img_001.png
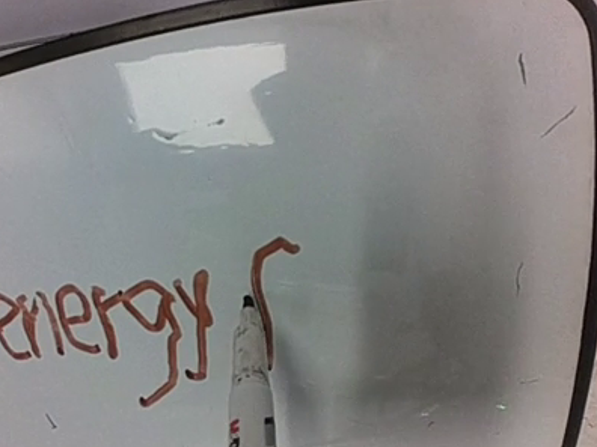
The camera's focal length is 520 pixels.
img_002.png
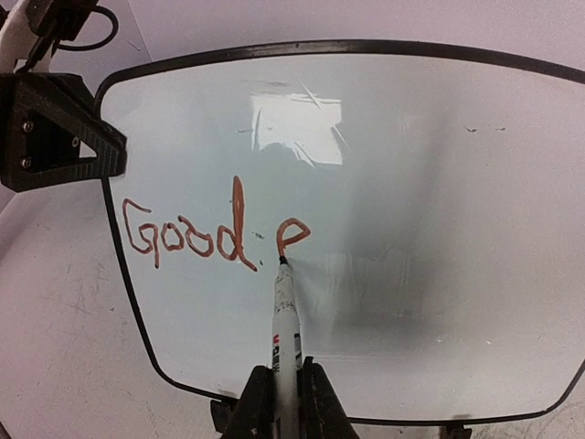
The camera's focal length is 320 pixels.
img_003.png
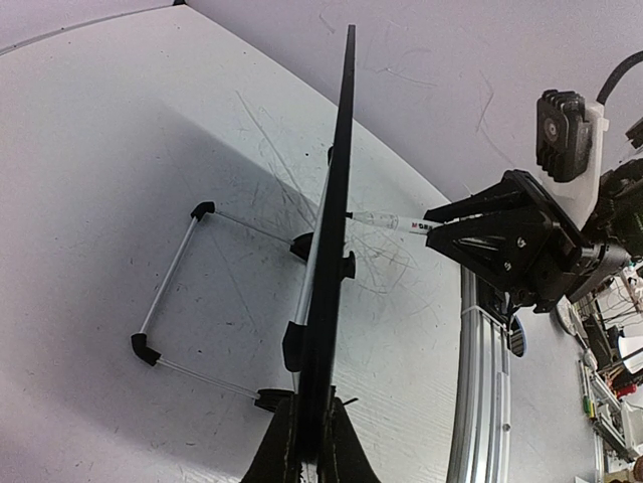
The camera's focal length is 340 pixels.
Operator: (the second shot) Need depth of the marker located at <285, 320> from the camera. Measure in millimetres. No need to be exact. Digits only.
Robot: 112
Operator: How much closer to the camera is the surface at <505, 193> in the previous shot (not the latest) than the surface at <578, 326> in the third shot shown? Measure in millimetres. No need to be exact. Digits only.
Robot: 631
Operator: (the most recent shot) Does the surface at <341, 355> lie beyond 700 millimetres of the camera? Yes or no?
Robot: No
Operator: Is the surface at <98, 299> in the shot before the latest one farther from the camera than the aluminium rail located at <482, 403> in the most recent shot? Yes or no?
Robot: No
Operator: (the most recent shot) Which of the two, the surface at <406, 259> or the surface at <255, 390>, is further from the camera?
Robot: surface at <406, 259>
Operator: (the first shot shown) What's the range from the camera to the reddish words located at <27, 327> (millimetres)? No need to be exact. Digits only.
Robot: 156
